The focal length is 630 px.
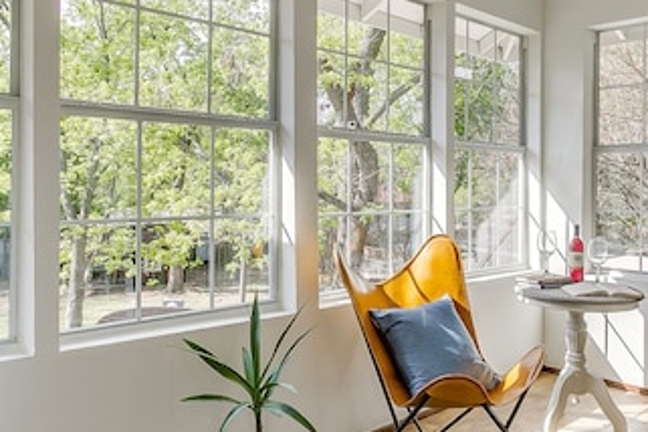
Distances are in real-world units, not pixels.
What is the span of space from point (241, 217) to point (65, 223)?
2.41ft

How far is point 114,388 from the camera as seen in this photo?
93.9 inches

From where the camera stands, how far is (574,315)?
3.17 meters

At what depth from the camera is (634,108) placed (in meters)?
3.91

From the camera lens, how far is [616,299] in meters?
2.98

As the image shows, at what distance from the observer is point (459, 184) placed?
3896 millimetres

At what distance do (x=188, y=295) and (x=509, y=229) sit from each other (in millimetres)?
2420

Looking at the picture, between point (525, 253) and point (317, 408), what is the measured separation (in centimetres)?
207

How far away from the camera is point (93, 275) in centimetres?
248

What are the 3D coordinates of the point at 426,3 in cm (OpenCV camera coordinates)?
(62, -127, 367)

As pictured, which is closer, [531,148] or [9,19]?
[9,19]

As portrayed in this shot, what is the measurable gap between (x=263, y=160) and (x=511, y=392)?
1516 mm

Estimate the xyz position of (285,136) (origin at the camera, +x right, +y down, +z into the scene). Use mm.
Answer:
(-166, -371, 2948)

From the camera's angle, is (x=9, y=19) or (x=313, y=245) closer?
(x=9, y=19)

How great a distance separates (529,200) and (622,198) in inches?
25.0

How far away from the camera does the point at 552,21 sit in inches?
166

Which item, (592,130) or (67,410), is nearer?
(67,410)

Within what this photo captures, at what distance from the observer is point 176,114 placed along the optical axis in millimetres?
2633

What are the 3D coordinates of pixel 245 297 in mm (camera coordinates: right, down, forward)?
(-344, 370, 2909)

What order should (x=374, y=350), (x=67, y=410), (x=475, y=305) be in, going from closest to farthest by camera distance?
(x=67, y=410), (x=374, y=350), (x=475, y=305)

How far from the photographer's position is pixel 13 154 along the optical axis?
229cm

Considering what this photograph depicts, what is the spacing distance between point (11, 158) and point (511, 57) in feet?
10.6

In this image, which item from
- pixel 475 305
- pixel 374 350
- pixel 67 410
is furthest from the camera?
pixel 475 305
